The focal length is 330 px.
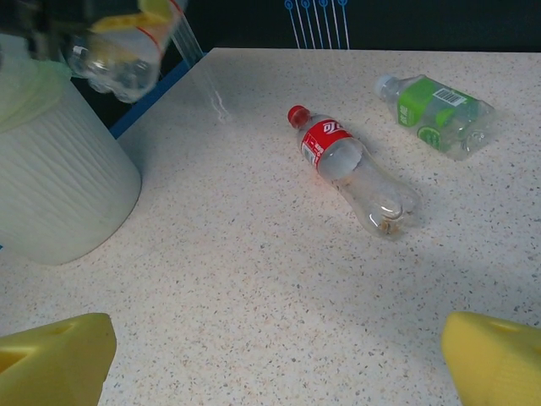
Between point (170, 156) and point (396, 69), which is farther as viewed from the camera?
point (170, 156)

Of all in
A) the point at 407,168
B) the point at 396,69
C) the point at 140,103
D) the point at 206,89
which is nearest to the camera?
the point at 407,168

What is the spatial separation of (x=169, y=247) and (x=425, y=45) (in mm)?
512

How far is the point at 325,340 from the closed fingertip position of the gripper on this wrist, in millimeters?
241

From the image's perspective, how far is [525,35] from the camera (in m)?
0.454

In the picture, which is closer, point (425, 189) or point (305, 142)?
point (425, 189)

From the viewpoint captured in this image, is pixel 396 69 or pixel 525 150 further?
pixel 396 69

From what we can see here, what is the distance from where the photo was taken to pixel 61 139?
40.4cm

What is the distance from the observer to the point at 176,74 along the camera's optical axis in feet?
2.692

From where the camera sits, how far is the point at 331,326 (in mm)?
317

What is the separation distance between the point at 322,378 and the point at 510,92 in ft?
1.385

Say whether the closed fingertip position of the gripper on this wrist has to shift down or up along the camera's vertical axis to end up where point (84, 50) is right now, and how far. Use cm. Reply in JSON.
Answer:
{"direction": "up", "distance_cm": 15.7}

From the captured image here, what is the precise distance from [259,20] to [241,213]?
45.9cm

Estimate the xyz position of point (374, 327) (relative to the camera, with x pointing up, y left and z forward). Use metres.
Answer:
(-0.112, -0.095, 0.304)

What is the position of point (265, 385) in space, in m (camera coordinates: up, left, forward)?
(-0.165, 0.005, 0.303)

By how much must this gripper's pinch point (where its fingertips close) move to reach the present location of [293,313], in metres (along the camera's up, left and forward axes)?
(-0.074, -0.021, 0.244)

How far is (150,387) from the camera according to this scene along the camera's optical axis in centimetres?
33.5

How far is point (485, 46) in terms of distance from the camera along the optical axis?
1.611ft

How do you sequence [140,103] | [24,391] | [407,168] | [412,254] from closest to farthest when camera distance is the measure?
[24,391] < [412,254] < [407,168] < [140,103]

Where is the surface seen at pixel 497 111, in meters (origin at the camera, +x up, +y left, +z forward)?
(0.120, -0.285, 0.414)

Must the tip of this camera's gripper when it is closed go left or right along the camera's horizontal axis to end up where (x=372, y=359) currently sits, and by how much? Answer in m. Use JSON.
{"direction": "right", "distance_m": 0.087}

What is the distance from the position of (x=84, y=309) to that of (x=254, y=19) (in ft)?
2.034

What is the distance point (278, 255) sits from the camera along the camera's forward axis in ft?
1.262

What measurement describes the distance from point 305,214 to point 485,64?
34.8 cm

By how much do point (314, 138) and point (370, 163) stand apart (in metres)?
0.076

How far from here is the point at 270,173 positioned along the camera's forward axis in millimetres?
474

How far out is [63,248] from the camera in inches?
18.40
